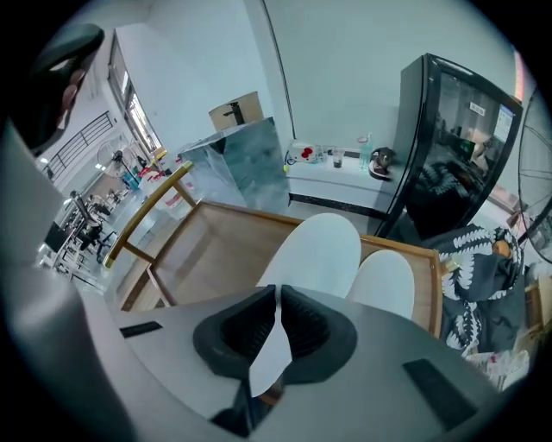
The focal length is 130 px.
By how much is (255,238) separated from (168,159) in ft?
8.672

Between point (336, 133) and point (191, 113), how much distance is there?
58.92 inches

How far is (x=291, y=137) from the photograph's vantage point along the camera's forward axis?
104.8cm

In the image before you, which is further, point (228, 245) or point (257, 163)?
point (257, 163)

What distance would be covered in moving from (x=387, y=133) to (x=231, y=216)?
113.1cm

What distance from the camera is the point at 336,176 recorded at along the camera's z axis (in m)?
0.932

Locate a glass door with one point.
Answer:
(453, 155)

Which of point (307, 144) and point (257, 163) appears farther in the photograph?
point (307, 144)

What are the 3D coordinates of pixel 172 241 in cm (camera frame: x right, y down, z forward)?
(-33.7, 6.0, 34.7)

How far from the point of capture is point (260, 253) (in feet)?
0.831

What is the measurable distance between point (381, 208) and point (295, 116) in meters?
1.034

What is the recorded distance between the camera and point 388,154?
2.161ft

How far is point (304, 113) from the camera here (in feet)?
2.789

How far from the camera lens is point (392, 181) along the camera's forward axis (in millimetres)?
705

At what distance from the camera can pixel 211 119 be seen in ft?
3.223

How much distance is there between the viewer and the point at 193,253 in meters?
0.297

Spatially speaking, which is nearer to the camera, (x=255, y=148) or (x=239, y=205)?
(x=255, y=148)

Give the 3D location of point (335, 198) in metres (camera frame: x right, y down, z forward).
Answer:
(0.507, -0.216, 1.085)

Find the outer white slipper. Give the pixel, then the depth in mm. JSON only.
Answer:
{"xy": [389, 280], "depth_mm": 158}

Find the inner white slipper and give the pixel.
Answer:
(319, 251)
